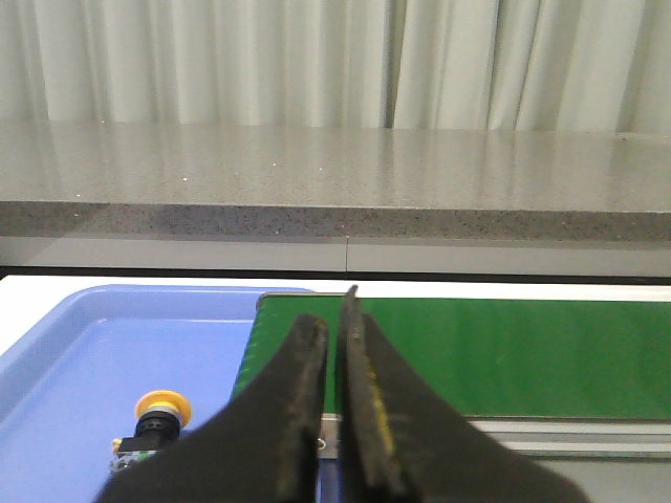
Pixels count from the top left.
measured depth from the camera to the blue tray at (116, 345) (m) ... 0.486
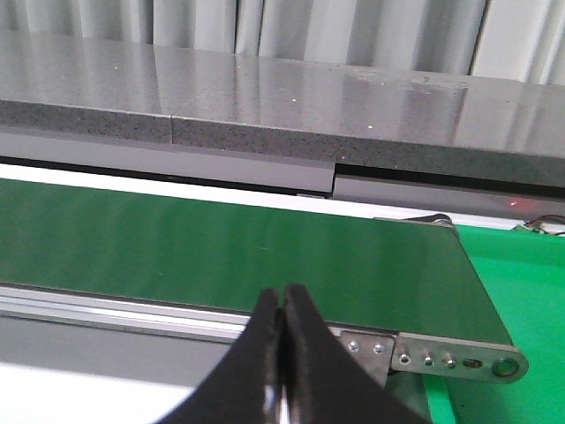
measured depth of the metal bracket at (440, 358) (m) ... 0.276
